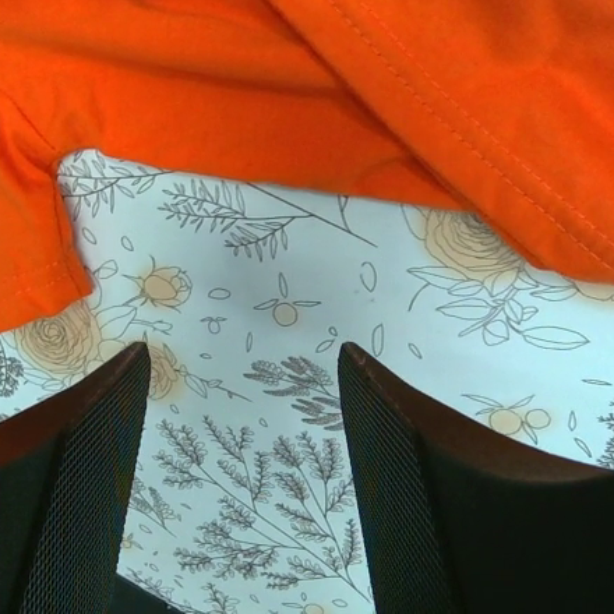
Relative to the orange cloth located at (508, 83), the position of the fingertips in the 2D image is lower.
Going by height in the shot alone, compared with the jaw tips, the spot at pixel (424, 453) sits lower.
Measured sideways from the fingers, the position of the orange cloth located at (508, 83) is 70 mm right.
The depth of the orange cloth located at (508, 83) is 144 mm.
